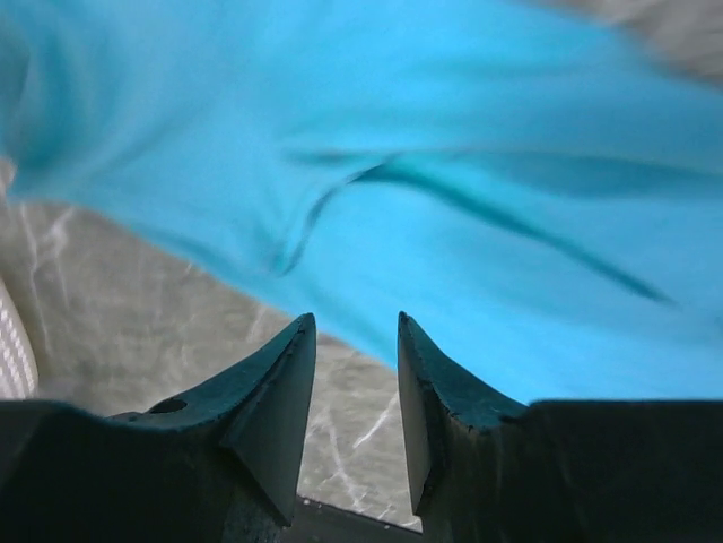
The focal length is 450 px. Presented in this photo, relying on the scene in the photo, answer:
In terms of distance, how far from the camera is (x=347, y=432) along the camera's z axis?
1.104 feet

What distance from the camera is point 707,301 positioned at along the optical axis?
7.64 inches

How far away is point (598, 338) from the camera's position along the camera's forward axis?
22.1cm

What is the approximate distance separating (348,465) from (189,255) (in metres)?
0.215

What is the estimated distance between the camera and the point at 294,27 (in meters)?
0.171

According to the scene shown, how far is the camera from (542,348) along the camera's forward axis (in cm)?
23.4

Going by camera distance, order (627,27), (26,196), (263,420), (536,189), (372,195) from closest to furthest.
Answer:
(263,420), (627,27), (536,189), (372,195), (26,196)

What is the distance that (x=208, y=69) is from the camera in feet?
0.620

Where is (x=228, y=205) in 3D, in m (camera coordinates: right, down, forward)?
(-0.075, -0.034, 0.234)

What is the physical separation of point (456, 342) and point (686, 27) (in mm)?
168

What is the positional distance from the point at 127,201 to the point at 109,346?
0.173 meters

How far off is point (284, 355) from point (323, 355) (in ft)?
0.629

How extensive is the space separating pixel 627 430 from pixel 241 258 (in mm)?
241

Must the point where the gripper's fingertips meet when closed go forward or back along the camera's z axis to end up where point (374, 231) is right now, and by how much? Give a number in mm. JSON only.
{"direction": "forward", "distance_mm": 71}

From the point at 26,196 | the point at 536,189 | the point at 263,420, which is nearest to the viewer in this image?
the point at 263,420

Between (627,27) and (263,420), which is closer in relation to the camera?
(263,420)

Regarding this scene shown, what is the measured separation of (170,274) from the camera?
29.1 cm

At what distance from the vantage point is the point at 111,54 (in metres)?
0.199

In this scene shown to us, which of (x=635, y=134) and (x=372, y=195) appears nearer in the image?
(x=635, y=134)

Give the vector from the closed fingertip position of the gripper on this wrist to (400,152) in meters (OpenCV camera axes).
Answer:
(0.018, -0.069, 0.044)

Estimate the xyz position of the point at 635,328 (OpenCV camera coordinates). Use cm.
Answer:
(12.7, 2.8, 21.1)

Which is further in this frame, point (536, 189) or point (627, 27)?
point (536, 189)

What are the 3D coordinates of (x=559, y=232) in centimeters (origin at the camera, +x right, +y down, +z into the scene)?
(8.3, -1.6, 19.4)

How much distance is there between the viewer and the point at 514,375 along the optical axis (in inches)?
9.89

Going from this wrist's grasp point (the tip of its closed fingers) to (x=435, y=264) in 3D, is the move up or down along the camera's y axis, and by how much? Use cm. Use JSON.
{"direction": "up", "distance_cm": 2.1}

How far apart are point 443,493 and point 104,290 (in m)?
0.331

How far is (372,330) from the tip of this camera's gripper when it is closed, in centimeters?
11.2
